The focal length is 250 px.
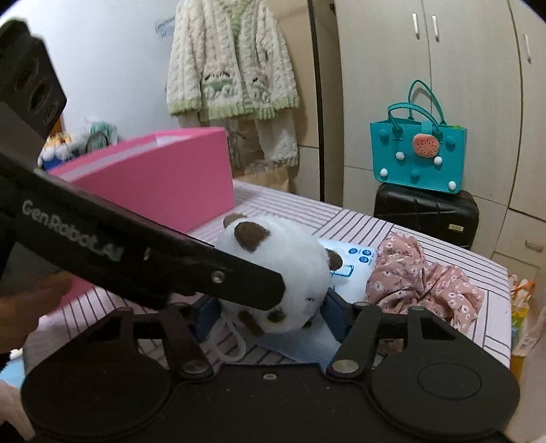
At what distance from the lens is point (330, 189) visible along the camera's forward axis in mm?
1226

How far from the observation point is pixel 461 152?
1.747 feet

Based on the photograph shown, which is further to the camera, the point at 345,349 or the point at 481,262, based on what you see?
the point at 481,262

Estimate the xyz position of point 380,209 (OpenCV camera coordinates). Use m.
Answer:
(0.346, -0.086, 0.736)

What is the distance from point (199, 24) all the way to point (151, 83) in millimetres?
656

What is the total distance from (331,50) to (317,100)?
518 mm

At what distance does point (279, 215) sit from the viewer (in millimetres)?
318

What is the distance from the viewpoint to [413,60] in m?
0.600

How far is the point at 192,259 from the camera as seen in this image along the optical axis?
0.262 ft

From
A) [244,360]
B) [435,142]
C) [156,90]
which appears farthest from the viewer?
[156,90]

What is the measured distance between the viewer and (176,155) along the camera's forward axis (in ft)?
0.820

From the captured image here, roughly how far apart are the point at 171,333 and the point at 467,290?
0.176 meters

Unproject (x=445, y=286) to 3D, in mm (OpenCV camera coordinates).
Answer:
(114, 32, 133)

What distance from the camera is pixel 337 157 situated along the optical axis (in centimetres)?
114.2

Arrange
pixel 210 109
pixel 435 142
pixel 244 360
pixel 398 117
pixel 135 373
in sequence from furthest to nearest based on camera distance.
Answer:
pixel 210 109 > pixel 398 117 > pixel 435 142 > pixel 244 360 > pixel 135 373

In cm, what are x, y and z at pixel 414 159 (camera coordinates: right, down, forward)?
(42.8, -22.8, 63.8)

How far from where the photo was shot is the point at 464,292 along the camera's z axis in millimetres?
131

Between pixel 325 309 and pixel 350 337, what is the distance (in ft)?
0.173

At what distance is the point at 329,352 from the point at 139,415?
12.2cm

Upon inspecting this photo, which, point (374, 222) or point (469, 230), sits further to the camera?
point (469, 230)

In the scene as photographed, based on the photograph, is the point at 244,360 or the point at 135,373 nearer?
the point at 135,373

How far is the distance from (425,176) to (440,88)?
0.335m

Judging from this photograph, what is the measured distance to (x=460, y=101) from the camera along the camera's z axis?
0.565m
